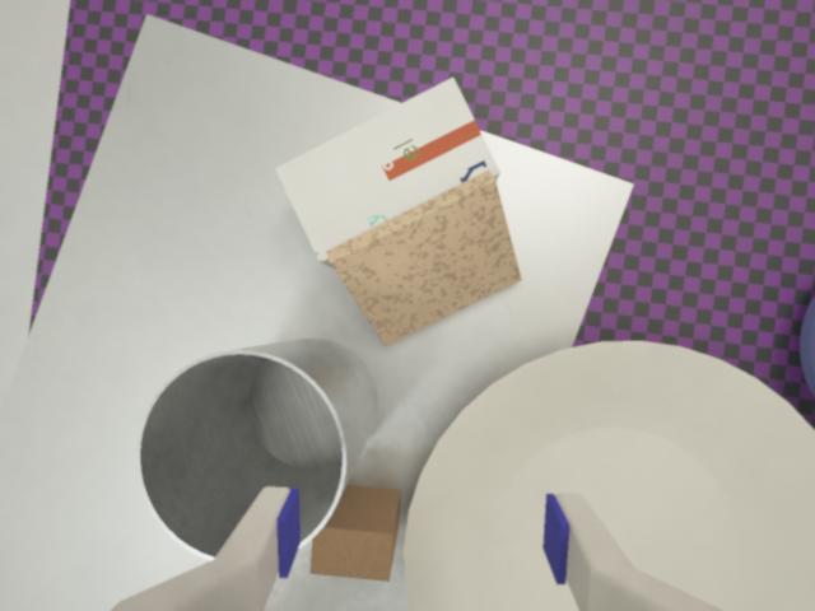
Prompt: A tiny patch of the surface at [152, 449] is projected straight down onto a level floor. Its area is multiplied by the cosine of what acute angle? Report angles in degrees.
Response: 90 degrees

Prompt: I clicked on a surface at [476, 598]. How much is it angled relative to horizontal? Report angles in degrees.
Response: 20 degrees

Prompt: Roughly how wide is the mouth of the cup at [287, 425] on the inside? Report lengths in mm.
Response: 78 mm

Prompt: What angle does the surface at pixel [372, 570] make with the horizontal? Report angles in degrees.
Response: 0 degrees

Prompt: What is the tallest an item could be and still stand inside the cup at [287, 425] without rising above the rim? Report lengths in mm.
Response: 104 mm

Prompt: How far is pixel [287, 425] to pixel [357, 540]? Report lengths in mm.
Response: 85 mm

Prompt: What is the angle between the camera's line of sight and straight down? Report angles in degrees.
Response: 3 degrees

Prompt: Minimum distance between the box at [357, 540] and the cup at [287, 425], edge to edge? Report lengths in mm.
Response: 10 mm

